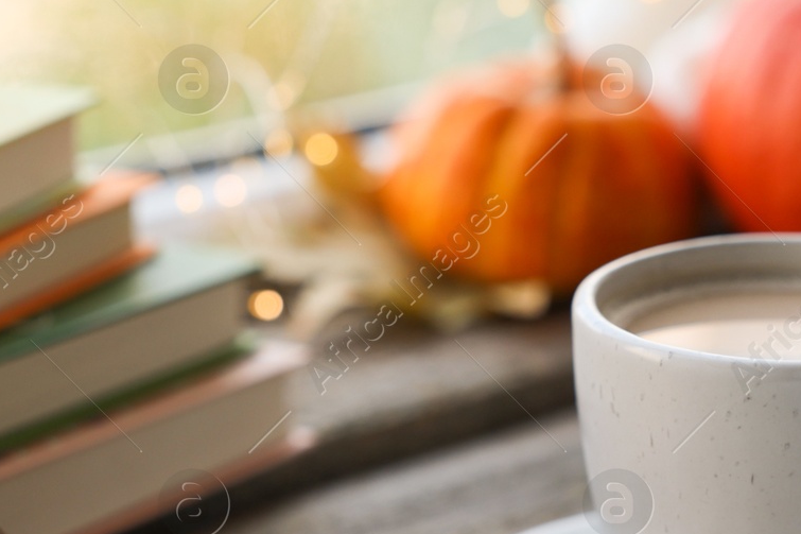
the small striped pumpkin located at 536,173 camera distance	25.7 inches
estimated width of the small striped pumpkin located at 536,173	3.7 inches
